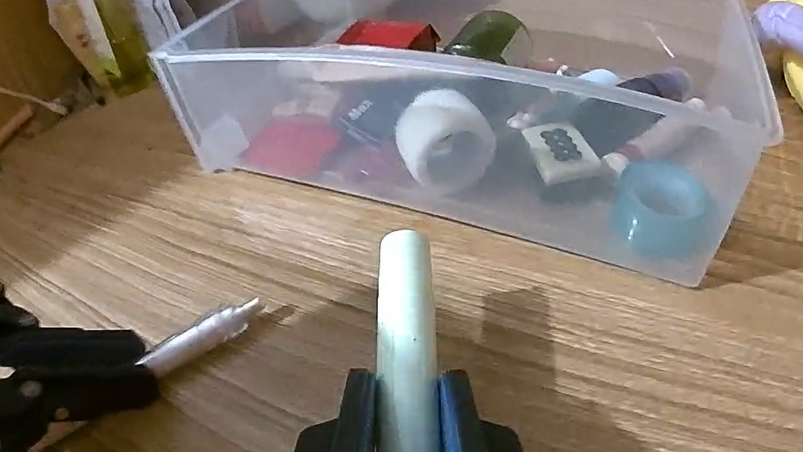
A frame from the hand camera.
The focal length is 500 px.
Prompt: If a robot misplaced the blue tape roll at (659, 213) onto the pale green tube's location, which direction in the image fixes it, right or left?
Response: Right.

Prompt: Would pushing the blue tape roll at (659, 213) to the right, as seen from the camera, move it toward the pale green tube?
Response: No.

Prompt: If each object's y is its pixel distance from the top edge of the image, which is farther from zero, the white tape roll at (445, 137) or the pale green tube?
Response: The pale green tube.

